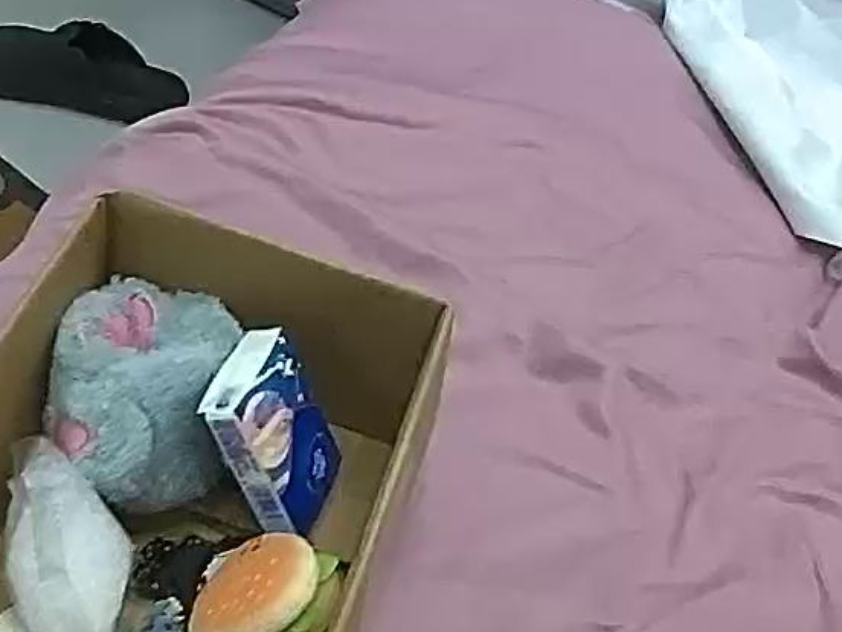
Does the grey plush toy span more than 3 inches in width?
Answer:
No
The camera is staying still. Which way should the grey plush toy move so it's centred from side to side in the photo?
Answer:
Right
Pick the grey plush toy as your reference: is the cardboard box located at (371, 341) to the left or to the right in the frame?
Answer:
Right
